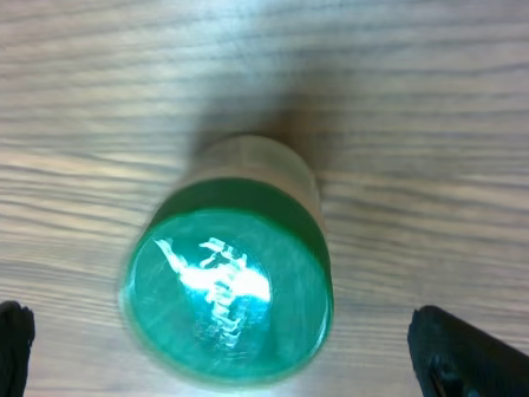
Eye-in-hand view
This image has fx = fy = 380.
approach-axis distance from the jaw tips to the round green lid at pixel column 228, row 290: 1.7 cm
